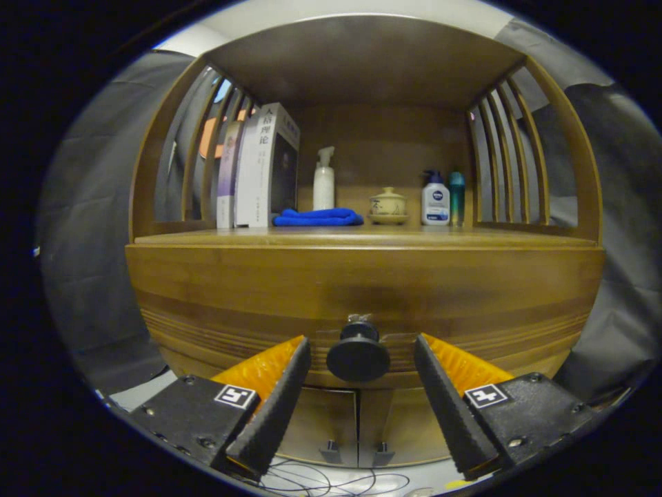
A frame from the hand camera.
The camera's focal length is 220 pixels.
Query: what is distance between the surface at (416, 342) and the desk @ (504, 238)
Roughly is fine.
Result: They're about 11 cm apart.
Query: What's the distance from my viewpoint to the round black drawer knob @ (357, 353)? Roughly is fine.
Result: It's 11 cm away.
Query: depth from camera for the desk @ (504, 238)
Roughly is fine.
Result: I'd say 12 cm.
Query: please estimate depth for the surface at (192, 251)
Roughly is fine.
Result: The camera is 16 cm from the surface at (192, 251).
